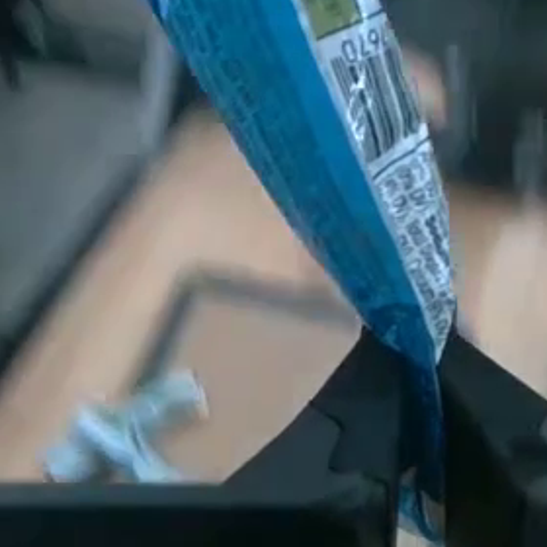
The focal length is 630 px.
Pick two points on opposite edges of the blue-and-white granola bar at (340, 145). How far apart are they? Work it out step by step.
Physical span ≈ 2.3 cm
Edges: (266, 189), (415, 102)
Span in the image = √((415 − 266)² + (189 − 102)²) = 173 px
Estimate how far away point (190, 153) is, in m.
0.718
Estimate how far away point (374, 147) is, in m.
0.080
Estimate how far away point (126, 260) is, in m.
0.621
